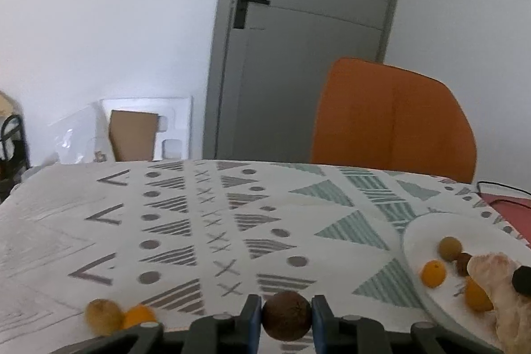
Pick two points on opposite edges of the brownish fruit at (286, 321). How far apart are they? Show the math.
Actual size ≈ 2.1 cm
Endpoints: (286, 291), (286, 340)
Apparent size = 340 - 291 = 49 px
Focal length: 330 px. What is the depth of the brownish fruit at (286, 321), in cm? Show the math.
Distance from the camera = focal length · actual size / apparent size = 330 · 2.1 / 49 = 14.1 cm
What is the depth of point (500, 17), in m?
0.83
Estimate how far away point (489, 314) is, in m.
0.27
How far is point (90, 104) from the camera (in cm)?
129.2
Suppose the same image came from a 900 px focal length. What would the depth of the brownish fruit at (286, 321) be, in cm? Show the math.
Distance from the camera = focal length · actual size / apparent size = 900 · 2.1 / 49 = 38.6 cm
